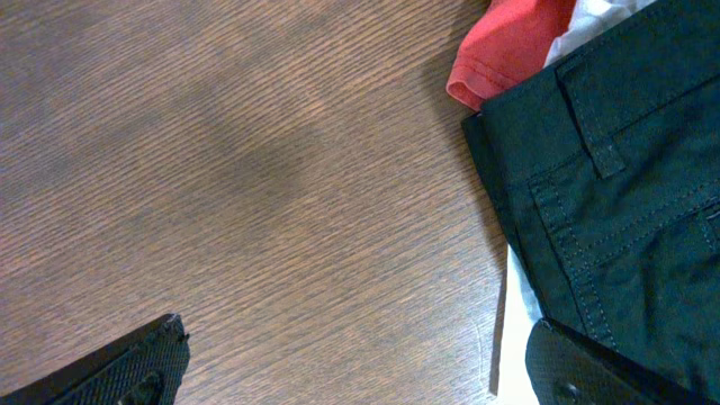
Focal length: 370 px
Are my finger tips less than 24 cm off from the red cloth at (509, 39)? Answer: yes
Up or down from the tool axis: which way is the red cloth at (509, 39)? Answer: up
